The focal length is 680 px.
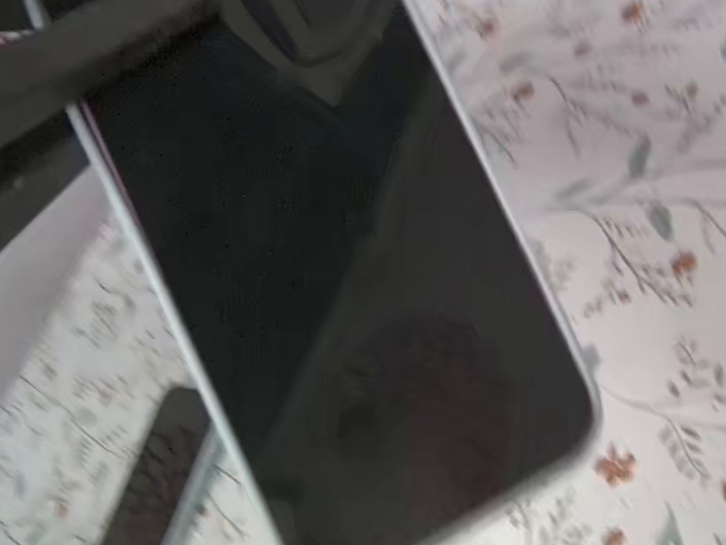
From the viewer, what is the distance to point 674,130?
0.334 m

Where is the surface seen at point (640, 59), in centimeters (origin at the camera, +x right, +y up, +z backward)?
(15.7, 11.1, -37.2)

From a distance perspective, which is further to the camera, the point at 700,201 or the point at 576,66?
the point at 576,66

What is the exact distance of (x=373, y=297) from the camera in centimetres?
14.5

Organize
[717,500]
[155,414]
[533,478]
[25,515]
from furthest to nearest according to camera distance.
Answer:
[25,515] → [155,414] → [717,500] → [533,478]

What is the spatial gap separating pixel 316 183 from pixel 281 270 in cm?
1.9

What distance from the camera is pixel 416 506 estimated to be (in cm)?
13.5

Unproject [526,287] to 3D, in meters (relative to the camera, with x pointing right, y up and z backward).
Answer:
(0.036, -0.003, -0.143)

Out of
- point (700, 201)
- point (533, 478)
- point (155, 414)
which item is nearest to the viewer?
point (533, 478)

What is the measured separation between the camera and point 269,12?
0.159 m

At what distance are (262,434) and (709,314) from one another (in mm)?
218

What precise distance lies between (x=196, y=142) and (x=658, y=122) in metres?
0.272

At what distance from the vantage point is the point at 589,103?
14.98 inches

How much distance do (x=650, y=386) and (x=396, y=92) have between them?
0.188m

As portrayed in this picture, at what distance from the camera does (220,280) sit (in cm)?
14.7

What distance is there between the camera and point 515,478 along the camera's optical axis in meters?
0.135

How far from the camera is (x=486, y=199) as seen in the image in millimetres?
148

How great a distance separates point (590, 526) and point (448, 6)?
378 mm

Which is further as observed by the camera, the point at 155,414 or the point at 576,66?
the point at 155,414

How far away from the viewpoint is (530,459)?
13.5 centimetres

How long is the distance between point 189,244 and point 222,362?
0.024 metres

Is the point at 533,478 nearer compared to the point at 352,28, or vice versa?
the point at 533,478

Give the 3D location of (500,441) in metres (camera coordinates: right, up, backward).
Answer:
(0.029, -0.033, -0.137)
